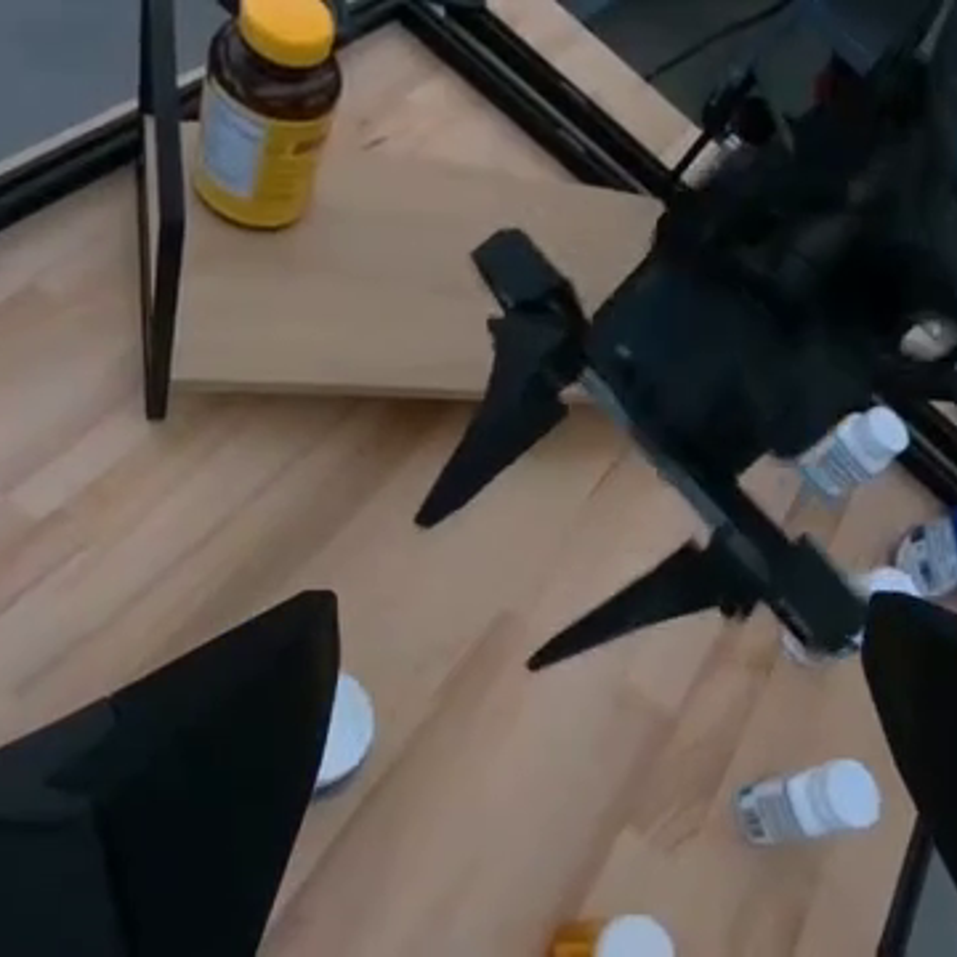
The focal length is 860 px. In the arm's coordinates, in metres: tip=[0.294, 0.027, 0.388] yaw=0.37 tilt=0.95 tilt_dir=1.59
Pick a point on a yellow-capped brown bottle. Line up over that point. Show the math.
Yellow-capped brown bottle: pixel (272, 75)
Spot straight below the gripper: (213, 894)
Error right in the picture ≈ -0.059 m (measured parallel to the ground, though from here the point appears right of the landing spot)
Error up in the picture ≈ 0.380 m
Picture right, in the arm's axes = (cos(yaw), sin(yaw)) = (cos(0.37), sin(0.37)) = (0.932, 0.362)
Picture up, in the arm's axes = (-sin(yaw), cos(yaw)) = (-0.362, 0.932)
Move = error right × picture right + error up × picture up = -0.059 × (0.932, 0.362) + 0.380 × (-0.362, 0.932) = (-0.193, 0.333) m
New position = tip + move = (0.294, 0.027) + (-0.193, 0.333) = (0.101, 0.360) m
Distance to move = √((-0.193)² + 0.333²) = 0.385 m
Lined up already (within 0.02 m)? 0.385 ≥ 0.02, so no
